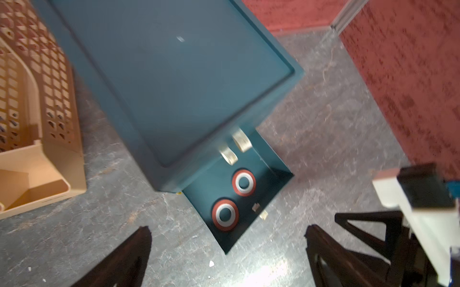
Quick sanity check: is the bottom drawer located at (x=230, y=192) closer than 50 cm to the end effector tips? (Y/N)
Y
